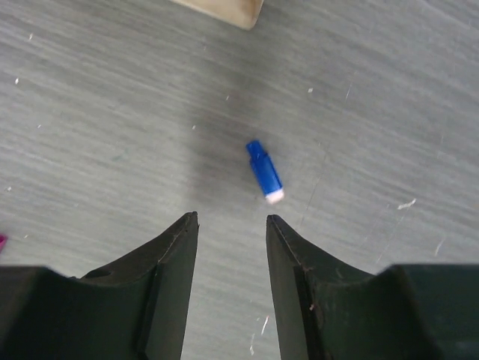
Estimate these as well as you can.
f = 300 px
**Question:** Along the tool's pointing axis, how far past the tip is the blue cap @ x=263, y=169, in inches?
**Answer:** Roughly 1.5 in

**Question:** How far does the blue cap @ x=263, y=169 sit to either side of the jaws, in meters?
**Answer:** Right: 0.019 m

